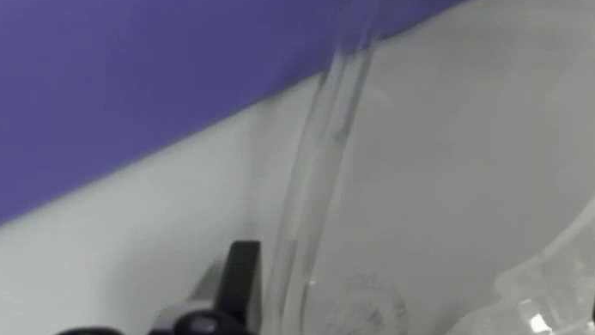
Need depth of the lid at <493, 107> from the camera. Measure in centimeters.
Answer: ~20.3 cm.
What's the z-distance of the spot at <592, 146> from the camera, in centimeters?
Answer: ~23.2 cm.
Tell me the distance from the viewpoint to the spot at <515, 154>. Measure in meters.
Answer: ~0.212 m.
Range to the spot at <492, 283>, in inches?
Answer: ~8.7 in.
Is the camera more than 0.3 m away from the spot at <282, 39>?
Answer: No.
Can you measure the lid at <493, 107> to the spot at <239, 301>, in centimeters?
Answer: ~11.7 cm.
